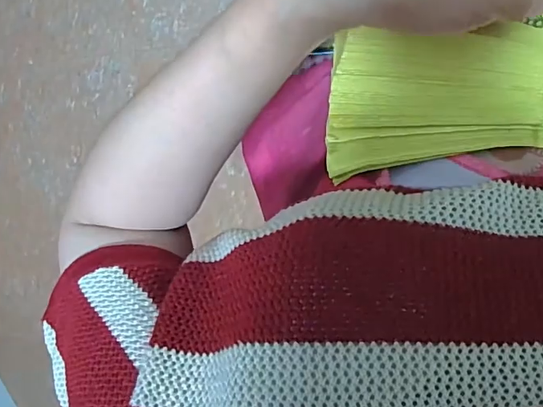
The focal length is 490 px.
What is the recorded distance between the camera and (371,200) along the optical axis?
0.207 metres

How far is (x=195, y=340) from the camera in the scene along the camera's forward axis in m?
0.219

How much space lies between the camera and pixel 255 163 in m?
0.424

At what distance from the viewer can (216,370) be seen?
19.8 centimetres

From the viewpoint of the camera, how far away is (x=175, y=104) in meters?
0.232

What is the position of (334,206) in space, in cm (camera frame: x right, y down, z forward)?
(2.7, 0.1, 20.9)

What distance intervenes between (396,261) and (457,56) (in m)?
0.112

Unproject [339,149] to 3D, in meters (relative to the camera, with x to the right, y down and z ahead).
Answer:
(0.036, -0.029, 0.260)

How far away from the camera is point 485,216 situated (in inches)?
7.72

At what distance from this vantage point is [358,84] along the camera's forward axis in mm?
239

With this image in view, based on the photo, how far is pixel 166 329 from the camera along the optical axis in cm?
22.1

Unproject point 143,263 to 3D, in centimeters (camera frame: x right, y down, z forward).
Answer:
(-7.2, 3.3, 26.5)

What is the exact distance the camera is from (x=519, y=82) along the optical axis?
0.726 feet
